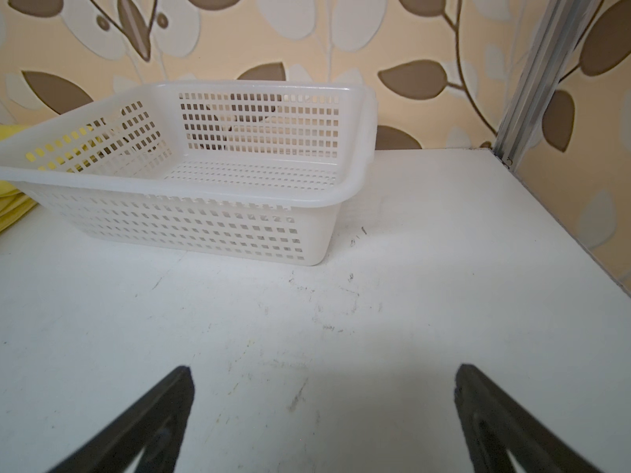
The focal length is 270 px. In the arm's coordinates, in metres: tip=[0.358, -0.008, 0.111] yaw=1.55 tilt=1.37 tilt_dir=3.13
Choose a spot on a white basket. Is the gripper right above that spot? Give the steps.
White basket: at (224, 168)
Where the gripper would land: (325, 465)
Offset right in the image ≈ -0.158 m
Offset up in the image ≈ 0.350 m
Image right, in the arm's axes = (cos(yaw), sin(yaw)) = (cos(1.55), sin(1.55)) = (0.021, 1.000)
Image up, in the arm's axes = (-sin(yaw), cos(yaw)) = (-1.000, 0.021)
Move = offset right × image right + offset up × image up = -0.158 × (0.021, 1.000) + 0.350 × (-1.000, 0.021) = (-0.353, -0.151) m
Target = tip + move = (0.358, -0.008) + (-0.353, -0.151) = (0.005, -0.159) m
Length of the move = √((-0.353)² + (-0.151)²) = 0.384 m
Lined up (within 0.02 m)? 0.384 ≥ 0.02, so no
